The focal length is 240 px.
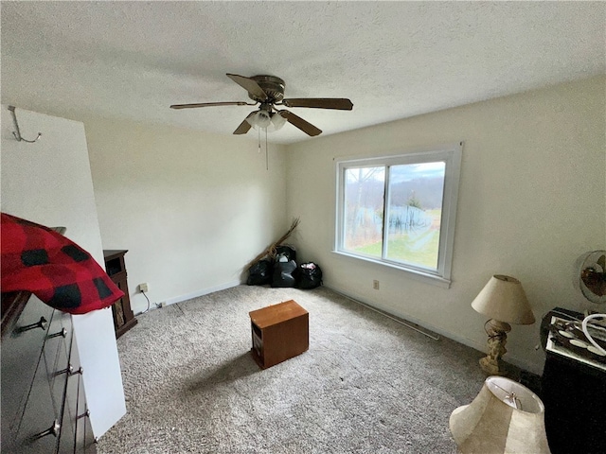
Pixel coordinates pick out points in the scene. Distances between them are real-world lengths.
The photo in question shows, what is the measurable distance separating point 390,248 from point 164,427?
2551mm

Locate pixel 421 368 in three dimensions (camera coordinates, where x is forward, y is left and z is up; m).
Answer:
(1.97, -0.98, -1.16)

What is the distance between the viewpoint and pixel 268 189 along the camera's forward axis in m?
3.86

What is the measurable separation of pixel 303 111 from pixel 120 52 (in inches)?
53.5

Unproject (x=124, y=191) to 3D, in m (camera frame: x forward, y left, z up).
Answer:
(2.66, 1.98, 0.39)

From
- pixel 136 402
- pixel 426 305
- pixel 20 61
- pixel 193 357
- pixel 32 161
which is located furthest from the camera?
pixel 426 305

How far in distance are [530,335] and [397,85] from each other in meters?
2.17

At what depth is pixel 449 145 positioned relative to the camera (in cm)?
219

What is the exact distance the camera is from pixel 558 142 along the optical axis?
1.68 metres

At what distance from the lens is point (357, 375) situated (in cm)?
192

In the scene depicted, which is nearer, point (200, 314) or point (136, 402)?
point (136, 402)

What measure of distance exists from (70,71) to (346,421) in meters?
2.78

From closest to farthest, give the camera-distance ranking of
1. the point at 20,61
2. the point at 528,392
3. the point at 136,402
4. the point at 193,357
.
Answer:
the point at 528,392 → the point at 20,61 → the point at 136,402 → the point at 193,357

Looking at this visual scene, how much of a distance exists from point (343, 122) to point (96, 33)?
6.69 ft

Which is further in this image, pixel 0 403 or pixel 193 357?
pixel 193 357

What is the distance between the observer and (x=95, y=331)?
1.41 meters

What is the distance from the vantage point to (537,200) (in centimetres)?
179

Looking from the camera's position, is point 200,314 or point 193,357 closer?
point 193,357

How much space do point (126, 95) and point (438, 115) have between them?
8.71 feet

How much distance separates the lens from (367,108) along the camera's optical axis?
2139 mm

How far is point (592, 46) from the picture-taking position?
120cm

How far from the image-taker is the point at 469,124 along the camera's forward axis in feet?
6.77

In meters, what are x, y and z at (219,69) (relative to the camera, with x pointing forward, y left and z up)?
(1.45, 0.51, 0.95)
